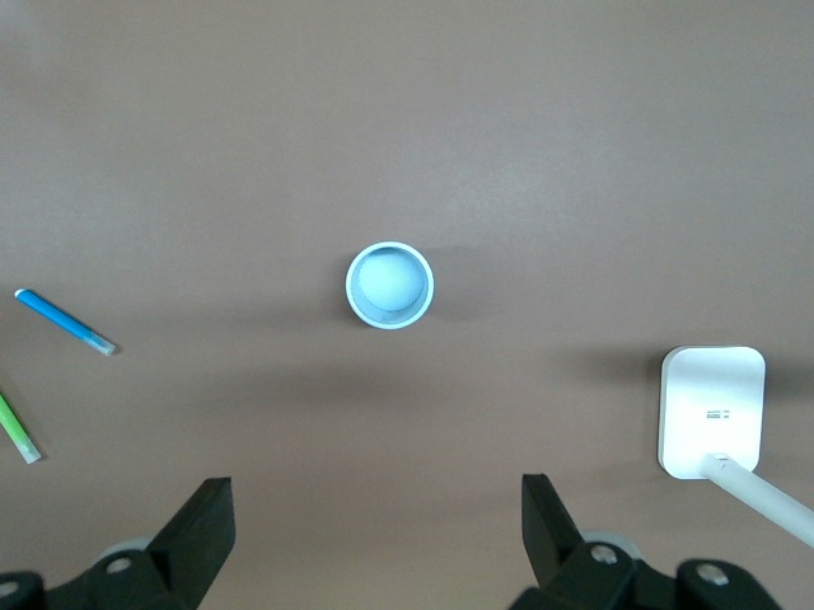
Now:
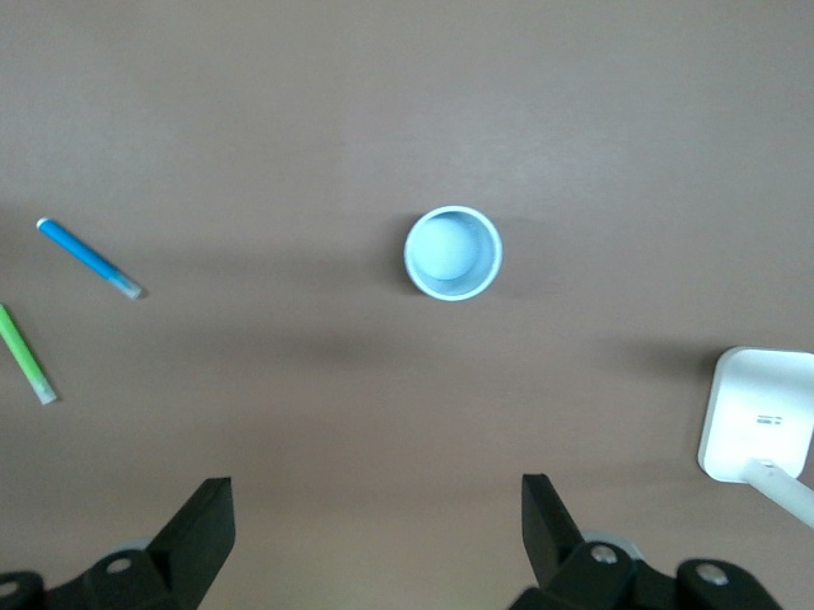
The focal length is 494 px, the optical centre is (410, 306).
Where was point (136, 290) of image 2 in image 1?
[110, 347]
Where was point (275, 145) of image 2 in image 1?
[226, 203]
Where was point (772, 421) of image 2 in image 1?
[721, 415]
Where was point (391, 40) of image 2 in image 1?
[321, 100]
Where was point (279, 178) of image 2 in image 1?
[232, 232]
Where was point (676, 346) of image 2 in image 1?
[620, 352]
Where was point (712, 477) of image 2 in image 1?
[674, 475]
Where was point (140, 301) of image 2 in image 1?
[114, 357]
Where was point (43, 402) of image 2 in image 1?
[29, 461]
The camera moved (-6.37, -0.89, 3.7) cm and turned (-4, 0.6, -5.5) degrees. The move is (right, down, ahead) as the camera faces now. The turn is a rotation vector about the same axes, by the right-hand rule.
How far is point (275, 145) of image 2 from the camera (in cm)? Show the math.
In image 1: (226, 203)
Lens distortion: small
With the camera's turn undone = (226, 203) rotated by (4, -0.6, 5.5) degrees = (229, 148)
Disparity in x = 229 - 275 = -46 px
Pixels from centre = 229 - 410 = -181 px
Depth = (focal length * move right - pixels from centre * move ahead) / disparity = (494 * (-6.37) - (-181) * 3.7) / (-46) = (-3146.78 - (-669.7)) / (-46) = -2477.08 / (-46) = 53.8 cm
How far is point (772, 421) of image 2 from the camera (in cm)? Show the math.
In image 1: (721, 415)
Lens distortion: small
With the camera's turn undone = (721, 415) rotated by (4, -0.6, 5.5) degrees = (699, 407)
Disparity in x = 699 - 772 = -73 px
Pixels from centre = 699 - 410 = 289 px
Depth = (focal length * move right - pixels from centre * move ahead) / disparity = (494 * (-6.37) - 289 * 3.7) / (-73) = (-3146.78 - 1069.3) / (-73) = -4216.08 / (-73) = 57.8 cm
